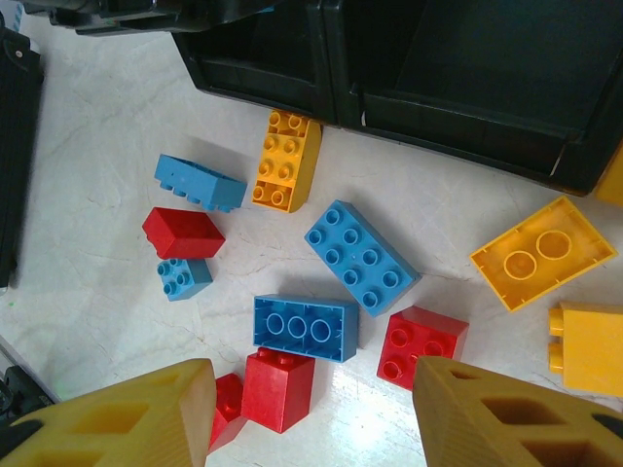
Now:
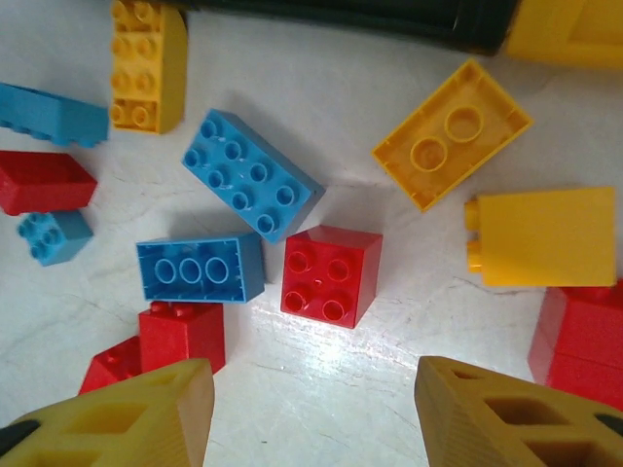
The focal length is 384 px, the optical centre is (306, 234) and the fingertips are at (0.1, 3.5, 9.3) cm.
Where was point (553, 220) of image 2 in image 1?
out of view
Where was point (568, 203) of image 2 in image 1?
out of view
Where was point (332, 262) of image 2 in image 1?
[428, 342]
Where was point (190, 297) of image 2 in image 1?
[292, 349]
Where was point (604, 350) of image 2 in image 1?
out of view
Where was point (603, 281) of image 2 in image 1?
out of view
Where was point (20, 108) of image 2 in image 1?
[185, 178]
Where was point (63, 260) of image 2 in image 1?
[184, 298]
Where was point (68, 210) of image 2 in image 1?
[198, 258]
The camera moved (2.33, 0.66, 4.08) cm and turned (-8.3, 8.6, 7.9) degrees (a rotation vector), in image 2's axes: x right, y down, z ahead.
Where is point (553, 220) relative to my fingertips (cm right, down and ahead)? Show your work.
In image 1: out of view, so can't triangulate
Depth ≈ 12.3 cm
Right of the camera = (x - centre x) * depth / focal length = (553 - 306) * 12.3 / 384 = 7.9 cm
Down from the camera = (y - centre y) * depth / focal length = (220 - 234) * 12.3 / 384 = -0.4 cm
From the fingertips = (right, down, depth) - fingertips = (7.9, -0.4, 12.3) - (0.1, 3.5, 9.3) = (7.8, -3.9, 3.0) cm
Would the fingertips close on that exact spot? no
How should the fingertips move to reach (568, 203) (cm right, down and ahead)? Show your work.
In image 1: out of view, so can't triangulate
Depth ≈ 12.1 cm
Right of the camera = (x - centre x) * depth / focal length = (568 - 306) * 12.1 / 384 = 8.3 cm
Down from the camera = (y - centre y) * depth / focal length = (203 - 234) * 12.1 / 384 = -1.0 cm
From the fingertips = (right, down, depth) - fingertips = (8.3, -1.0, 12.1) - (0.1, 3.5, 9.3) = (8.2, -4.5, 2.8) cm
Would the fingertips close on that exact spot? no
